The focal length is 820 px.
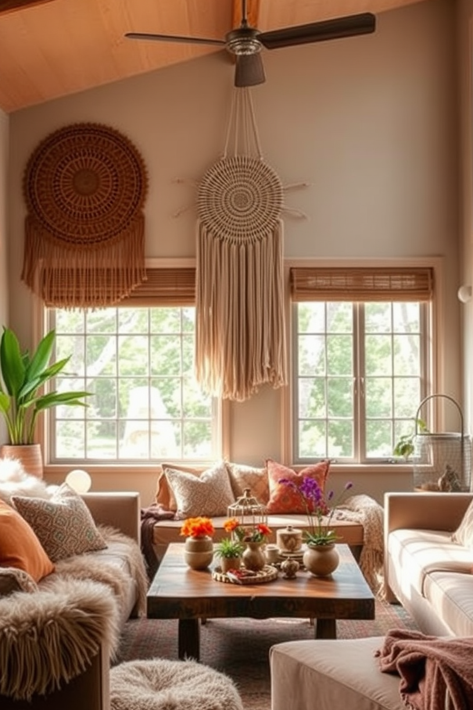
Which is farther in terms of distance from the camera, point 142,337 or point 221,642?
point 142,337

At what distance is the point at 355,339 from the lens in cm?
577

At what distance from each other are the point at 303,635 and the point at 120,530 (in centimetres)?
113

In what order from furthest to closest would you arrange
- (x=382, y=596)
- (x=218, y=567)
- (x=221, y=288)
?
(x=221, y=288), (x=382, y=596), (x=218, y=567)

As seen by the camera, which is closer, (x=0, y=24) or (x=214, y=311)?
(x=0, y=24)

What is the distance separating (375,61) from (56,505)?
373 centimetres

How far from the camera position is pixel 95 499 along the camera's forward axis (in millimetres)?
4523

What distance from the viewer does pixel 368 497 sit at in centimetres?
539

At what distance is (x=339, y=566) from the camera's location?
12.5ft

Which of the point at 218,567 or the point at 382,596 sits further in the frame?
the point at 382,596

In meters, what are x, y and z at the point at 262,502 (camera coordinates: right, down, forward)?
(0.17, 0.95, 5.32)

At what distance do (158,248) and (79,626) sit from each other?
12.5 feet

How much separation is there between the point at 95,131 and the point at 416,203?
225 centimetres

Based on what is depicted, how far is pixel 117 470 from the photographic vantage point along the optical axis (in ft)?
18.5

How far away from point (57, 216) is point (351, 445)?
101 inches

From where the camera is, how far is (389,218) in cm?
569

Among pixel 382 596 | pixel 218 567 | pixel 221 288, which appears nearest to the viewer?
pixel 218 567

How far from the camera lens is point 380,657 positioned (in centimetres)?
232

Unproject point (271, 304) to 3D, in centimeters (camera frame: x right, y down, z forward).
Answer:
(24, -34, 560)

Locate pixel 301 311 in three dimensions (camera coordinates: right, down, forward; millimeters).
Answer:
(453, -305, 5772)

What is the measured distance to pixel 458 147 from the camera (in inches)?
225

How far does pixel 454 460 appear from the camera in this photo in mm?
5284

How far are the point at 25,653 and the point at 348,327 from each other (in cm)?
403
